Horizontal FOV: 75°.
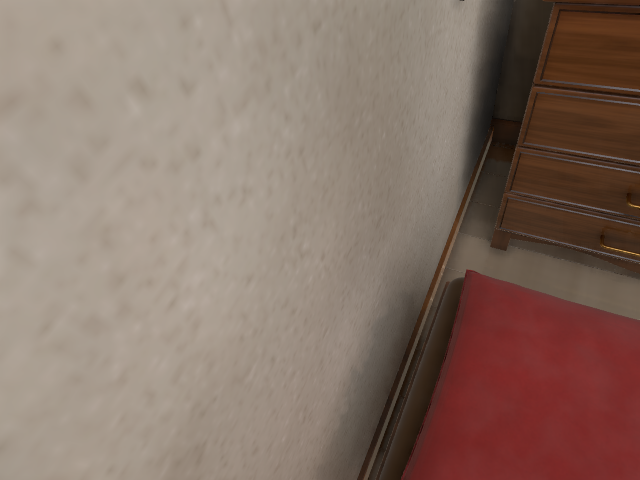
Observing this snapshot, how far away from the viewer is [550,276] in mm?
1236

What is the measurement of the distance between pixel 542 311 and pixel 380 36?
1.479 feet

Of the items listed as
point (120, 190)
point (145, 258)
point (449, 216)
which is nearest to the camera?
point (120, 190)

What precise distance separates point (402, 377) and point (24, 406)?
1036 millimetres

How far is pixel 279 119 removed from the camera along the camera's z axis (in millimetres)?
277

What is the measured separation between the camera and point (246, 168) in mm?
259

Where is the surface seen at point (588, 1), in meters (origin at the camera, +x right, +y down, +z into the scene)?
(0.424, -0.377, 0.663)

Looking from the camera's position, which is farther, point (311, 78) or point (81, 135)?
point (311, 78)

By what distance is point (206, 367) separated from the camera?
0.279 meters

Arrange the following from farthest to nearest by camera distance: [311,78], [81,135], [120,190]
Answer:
1. [311,78]
2. [120,190]
3. [81,135]

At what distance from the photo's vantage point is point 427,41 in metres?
0.532

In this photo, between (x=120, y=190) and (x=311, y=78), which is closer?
(x=120, y=190)

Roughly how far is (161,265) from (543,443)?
50.8 cm

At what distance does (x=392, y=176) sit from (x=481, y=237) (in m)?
0.906

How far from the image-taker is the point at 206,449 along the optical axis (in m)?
0.308

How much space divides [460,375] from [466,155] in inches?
29.21

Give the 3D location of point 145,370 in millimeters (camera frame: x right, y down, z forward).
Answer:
(-94, 70, 226)

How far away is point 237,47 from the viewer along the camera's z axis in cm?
22.3

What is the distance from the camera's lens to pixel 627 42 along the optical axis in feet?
2.278

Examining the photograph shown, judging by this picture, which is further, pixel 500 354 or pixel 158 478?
pixel 500 354

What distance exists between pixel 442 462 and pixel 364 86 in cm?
45.8

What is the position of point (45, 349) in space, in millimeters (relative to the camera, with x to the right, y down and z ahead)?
(-111, 44, 170)

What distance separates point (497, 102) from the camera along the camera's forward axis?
1449 millimetres
